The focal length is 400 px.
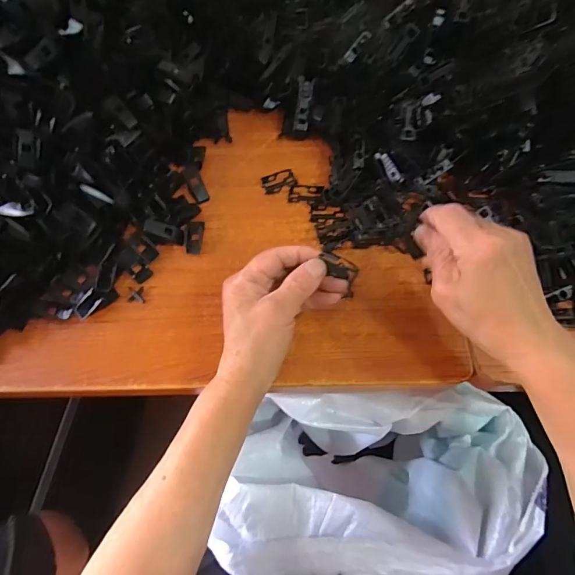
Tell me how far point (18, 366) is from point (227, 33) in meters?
0.46

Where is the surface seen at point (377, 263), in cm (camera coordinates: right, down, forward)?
(9.3, -2.5, 41.3)

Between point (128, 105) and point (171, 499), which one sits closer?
point (171, 499)

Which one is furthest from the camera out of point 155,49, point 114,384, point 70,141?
point 155,49

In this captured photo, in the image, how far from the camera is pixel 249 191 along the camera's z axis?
17.94 inches

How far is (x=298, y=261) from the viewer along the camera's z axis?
1.122ft

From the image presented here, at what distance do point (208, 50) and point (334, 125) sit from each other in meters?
0.20

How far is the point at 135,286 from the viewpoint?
15.72 inches

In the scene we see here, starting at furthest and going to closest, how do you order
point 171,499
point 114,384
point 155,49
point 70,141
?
point 155,49 > point 70,141 > point 114,384 > point 171,499

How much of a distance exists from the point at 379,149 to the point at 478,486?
0.38m

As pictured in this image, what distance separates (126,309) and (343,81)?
343mm

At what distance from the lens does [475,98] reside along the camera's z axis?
39.3 centimetres

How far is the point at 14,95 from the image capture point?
0.39 meters

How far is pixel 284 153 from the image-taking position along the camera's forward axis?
18.86 inches

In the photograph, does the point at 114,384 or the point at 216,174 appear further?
the point at 216,174

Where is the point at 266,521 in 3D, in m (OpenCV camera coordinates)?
(-0.021, 0.231, 0.391)

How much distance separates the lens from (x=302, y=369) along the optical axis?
361 millimetres

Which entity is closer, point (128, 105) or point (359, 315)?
point (359, 315)

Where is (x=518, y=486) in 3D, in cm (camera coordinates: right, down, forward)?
(23.2, 20.0, 39.9)

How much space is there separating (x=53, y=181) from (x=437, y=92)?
41.0 cm

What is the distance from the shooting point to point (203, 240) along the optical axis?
0.42 meters

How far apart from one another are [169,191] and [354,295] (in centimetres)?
24.0

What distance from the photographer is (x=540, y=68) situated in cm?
38.0
